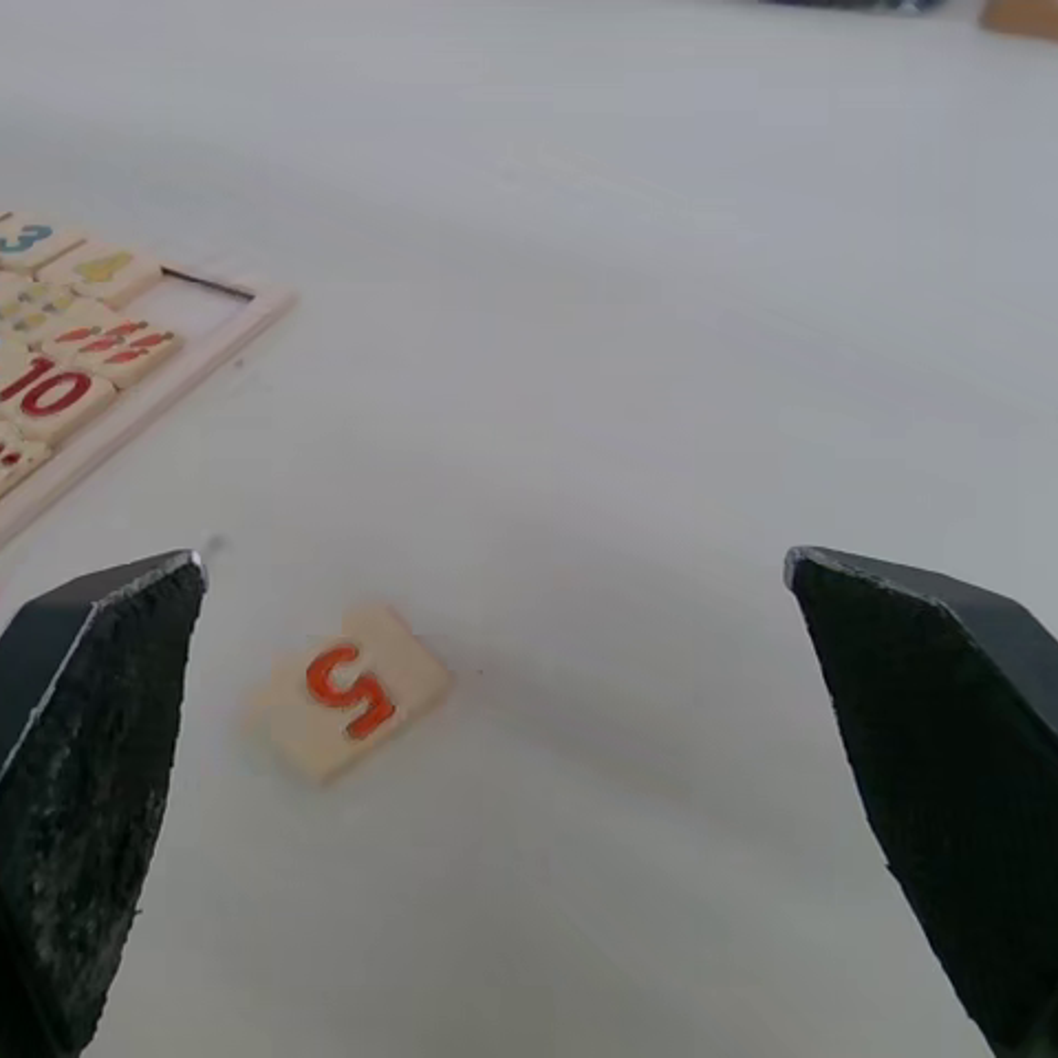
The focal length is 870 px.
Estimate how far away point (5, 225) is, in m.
0.315
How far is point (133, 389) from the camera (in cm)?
24.7
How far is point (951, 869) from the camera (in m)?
0.072
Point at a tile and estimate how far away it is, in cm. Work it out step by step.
Position in the image: (331, 704)
Edges: (276, 744), (418, 639)
Size in the image = √((418 - 276)² + (744 - 639)²) = 177 px
Actual size ≈ 3.6 cm
Distance from the camera = focal length × actual size / size in the image = 870 × 3.6 / 177 = 17.7 cm
